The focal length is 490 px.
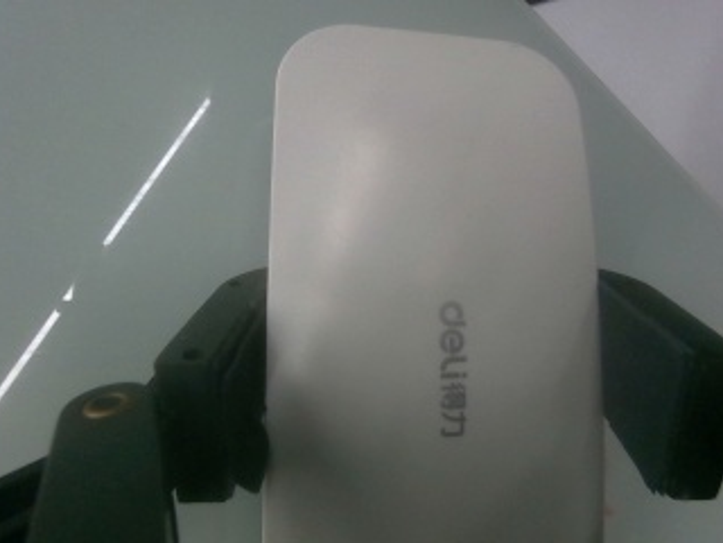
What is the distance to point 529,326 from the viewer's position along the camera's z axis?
82 millimetres

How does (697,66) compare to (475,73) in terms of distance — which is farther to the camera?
(697,66)

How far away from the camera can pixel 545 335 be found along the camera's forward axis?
0.082 metres

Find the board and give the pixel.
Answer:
(73,170)

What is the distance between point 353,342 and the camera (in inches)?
3.17

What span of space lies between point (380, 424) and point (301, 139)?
51 mm

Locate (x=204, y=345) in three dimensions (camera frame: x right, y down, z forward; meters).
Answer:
(-0.023, 0.011, 0.073)

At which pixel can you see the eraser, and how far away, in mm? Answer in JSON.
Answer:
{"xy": [428, 281], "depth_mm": 82}

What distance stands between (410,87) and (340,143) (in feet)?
0.056

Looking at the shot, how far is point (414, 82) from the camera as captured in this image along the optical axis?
90mm

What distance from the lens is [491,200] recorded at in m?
0.086

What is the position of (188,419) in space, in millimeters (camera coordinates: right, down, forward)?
(-24, 21, 69)

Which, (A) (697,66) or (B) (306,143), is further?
(A) (697,66)

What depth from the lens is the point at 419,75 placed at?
9.0 cm

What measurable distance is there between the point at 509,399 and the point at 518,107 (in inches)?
2.08

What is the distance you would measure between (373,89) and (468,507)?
0.241 feet

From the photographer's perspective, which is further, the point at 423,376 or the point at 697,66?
the point at 697,66

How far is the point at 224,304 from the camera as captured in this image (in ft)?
0.283

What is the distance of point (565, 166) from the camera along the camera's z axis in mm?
89
